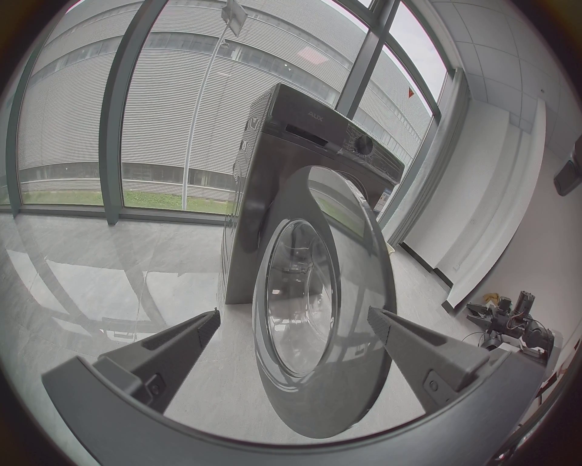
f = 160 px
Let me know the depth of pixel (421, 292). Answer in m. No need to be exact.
1.35 m
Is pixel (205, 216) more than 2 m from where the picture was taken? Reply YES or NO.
NO
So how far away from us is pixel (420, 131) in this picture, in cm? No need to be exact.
131 cm
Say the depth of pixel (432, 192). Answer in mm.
1725 mm
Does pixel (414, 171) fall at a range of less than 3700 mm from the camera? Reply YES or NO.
YES
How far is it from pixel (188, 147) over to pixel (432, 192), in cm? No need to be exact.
282 cm
